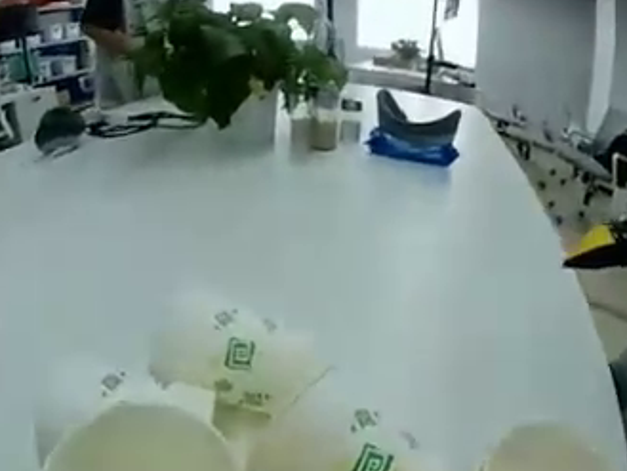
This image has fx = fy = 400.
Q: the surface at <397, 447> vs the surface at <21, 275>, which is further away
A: the surface at <21, 275>
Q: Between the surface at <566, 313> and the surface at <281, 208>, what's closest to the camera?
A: the surface at <566, 313>
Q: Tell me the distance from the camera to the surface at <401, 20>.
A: 481.0 centimetres
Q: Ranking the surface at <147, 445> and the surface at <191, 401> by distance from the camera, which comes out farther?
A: the surface at <191, 401>
